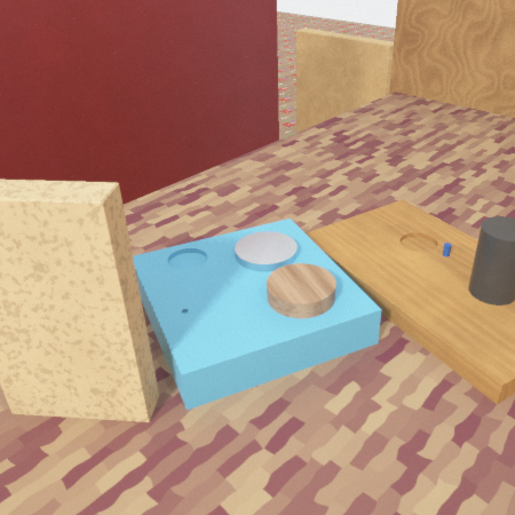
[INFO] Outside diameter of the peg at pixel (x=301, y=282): 4.8 cm
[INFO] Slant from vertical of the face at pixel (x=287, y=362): 0 degrees
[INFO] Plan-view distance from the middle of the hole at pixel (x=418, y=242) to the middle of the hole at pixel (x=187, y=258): 19.7 cm
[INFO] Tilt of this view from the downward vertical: 57 degrees
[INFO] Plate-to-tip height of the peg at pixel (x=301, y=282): 1.2 cm
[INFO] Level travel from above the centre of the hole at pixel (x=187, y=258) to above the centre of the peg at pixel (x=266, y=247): 6.2 cm
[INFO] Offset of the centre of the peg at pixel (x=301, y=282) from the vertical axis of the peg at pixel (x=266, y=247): 6.2 cm
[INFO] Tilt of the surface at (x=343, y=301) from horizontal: 0 degrees
